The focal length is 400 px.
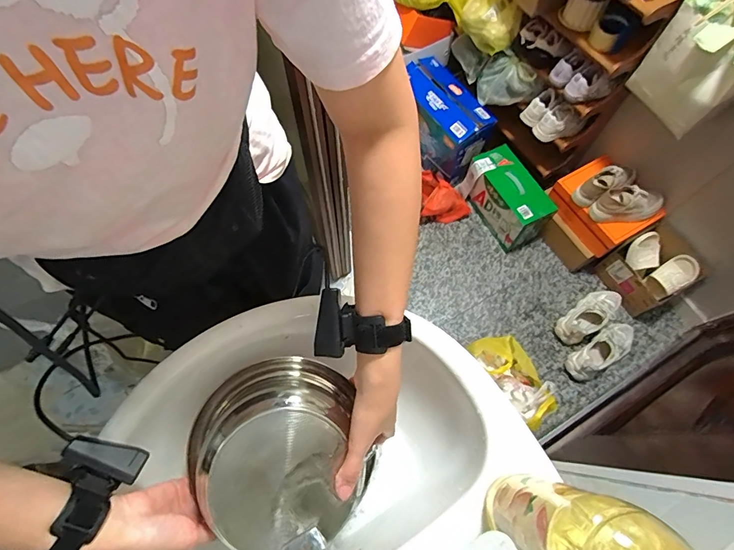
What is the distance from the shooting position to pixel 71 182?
0.864 ft

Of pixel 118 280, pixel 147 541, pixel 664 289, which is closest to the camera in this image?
pixel 147 541

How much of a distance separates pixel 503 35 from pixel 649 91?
48.3cm

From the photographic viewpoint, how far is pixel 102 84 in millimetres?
222

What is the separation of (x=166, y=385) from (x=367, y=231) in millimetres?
323

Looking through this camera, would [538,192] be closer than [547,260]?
Yes

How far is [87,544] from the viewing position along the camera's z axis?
1.131 feet

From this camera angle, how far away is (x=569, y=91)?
1.248m

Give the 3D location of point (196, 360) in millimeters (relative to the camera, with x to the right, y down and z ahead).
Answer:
(-207, 104, 483)

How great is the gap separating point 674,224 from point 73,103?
1.667 meters

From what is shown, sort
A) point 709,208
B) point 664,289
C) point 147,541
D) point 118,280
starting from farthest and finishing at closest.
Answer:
point 664,289
point 709,208
point 118,280
point 147,541

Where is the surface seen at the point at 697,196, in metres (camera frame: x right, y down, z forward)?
(1.022, -0.242, 1.224)

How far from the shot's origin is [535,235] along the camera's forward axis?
158.0 centimetres

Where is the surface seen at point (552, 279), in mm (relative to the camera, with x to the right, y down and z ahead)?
(731, 17, 1564)

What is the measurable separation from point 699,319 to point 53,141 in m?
1.875

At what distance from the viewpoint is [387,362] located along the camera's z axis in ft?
1.214

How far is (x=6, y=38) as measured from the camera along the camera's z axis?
0.604ft

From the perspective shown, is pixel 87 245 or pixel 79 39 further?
pixel 87 245

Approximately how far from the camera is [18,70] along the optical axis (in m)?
0.196

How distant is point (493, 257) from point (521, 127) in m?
0.511

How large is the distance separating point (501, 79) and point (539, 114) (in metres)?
0.185

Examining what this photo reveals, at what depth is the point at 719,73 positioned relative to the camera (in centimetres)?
95.0

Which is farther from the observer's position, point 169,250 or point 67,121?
point 169,250
